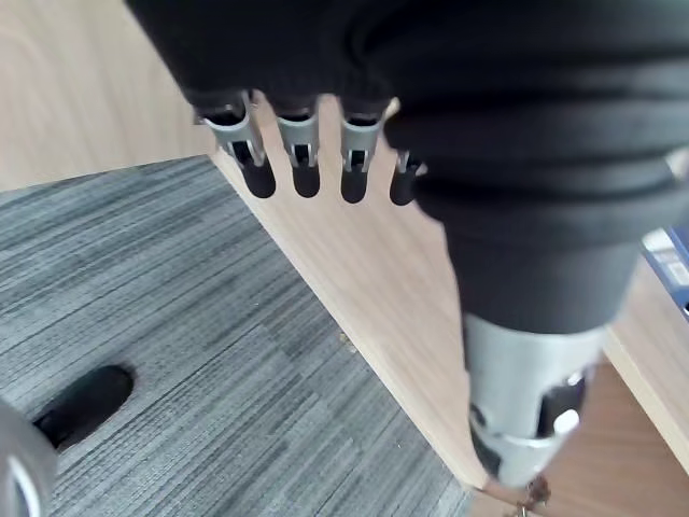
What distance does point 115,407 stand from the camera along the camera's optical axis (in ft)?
1.508

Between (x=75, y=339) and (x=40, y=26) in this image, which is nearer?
(x=40, y=26)

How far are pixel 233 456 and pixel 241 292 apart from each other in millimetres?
263

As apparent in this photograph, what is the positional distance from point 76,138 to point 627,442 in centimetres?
87.9

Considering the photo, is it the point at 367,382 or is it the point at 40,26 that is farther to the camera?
the point at 367,382

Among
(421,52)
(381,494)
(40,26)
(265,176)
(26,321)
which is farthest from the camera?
(381,494)

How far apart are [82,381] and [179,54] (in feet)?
1.786

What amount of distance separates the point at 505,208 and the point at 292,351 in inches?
23.10

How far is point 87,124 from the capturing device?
386 millimetres

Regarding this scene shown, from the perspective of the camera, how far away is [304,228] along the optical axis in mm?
601

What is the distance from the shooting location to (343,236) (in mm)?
631

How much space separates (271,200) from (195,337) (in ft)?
0.869

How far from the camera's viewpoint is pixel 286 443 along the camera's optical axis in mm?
551

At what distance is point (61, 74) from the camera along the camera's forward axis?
311 millimetres

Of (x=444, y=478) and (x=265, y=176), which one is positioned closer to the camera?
(x=265, y=176)

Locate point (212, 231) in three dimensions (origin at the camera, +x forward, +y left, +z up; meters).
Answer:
(0.587, 0.254, 0.065)

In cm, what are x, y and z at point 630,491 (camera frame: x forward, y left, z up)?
(44.7, -38.9, -31.6)

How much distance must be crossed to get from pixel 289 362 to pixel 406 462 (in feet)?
1.005

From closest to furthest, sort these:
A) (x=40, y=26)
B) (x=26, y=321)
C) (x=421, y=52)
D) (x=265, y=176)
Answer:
(x=421, y=52), (x=265, y=176), (x=40, y=26), (x=26, y=321)

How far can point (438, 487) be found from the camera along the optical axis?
64.6 centimetres

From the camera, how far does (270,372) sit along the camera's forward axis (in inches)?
22.43

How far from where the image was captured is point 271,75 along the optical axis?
63 millimetres

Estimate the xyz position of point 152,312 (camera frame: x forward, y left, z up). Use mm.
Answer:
(514, 318, -73)
